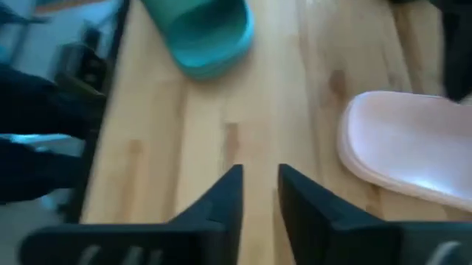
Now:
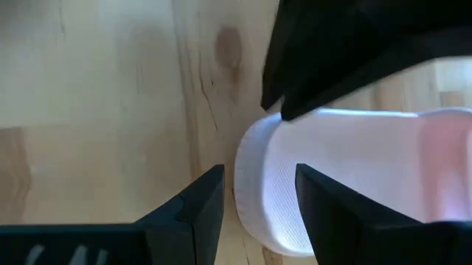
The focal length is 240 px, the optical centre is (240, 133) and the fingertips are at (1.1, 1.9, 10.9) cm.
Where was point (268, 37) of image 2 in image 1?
[366, 70]
